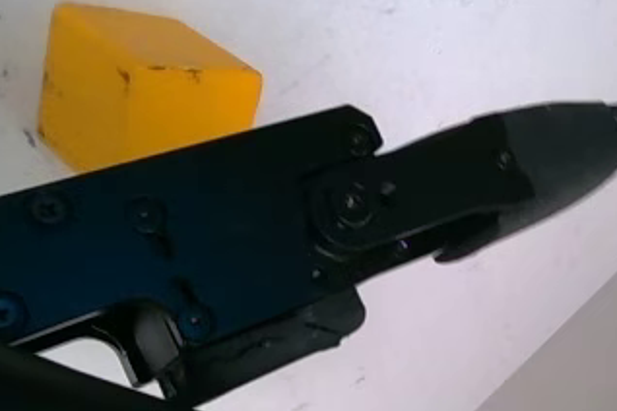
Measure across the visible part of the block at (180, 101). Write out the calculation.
True size: about 6.8 cm
Endpoints: (43, 82), (255, 112)
Size in the image = sqrt((255 - 43)^2 + (112 - 82)^2) = 214 px
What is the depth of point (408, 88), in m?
0.382
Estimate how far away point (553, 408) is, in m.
0.751
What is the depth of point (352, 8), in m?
0.325
